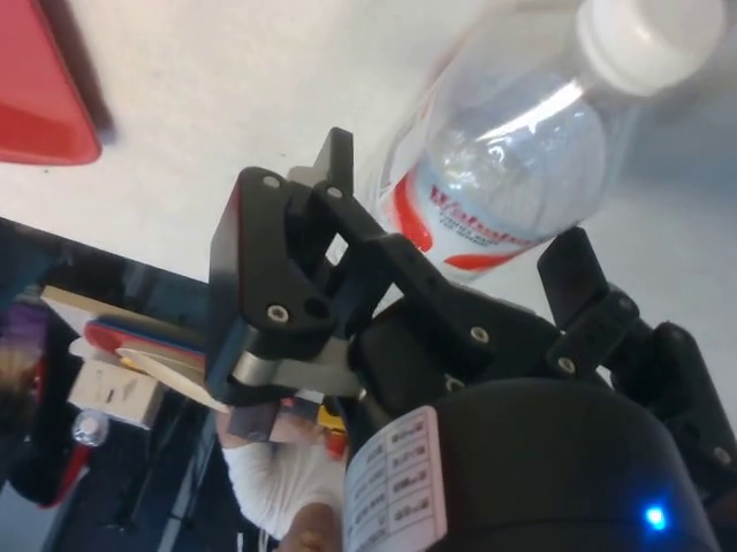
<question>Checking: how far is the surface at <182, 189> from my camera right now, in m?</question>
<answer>0.440 m</answer>
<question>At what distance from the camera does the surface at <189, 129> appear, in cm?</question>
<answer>36.2 cm</answer>
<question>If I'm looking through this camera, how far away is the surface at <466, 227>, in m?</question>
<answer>0.235 m</answer>
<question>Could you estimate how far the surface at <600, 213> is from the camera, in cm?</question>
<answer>32.2 cm</answer>
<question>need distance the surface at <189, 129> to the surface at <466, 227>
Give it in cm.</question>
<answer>18.9 cm</answer>
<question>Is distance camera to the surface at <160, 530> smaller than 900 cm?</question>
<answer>yes</answer>
